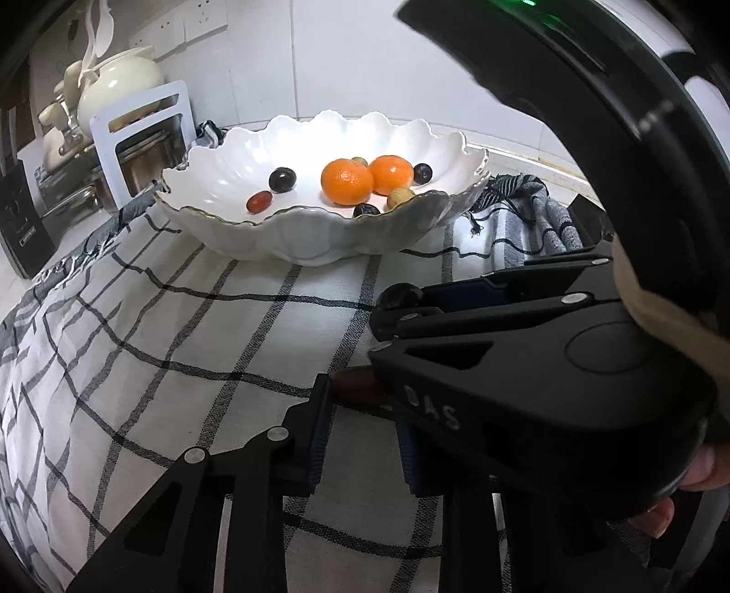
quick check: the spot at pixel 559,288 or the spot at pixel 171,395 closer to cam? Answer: It looks like the spot at pixel 559,288 is nearer.
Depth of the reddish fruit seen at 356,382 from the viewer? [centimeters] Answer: Roughly 12.3 centimetres.
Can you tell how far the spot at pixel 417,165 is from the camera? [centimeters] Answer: Maybe 24.9 centimetres.
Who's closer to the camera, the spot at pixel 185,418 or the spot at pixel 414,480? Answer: Going with the spot at pixel 414,480.
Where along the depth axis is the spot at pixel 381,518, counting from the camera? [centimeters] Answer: About 9.4 centimetres.
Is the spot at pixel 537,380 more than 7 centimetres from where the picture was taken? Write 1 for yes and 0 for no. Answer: 0
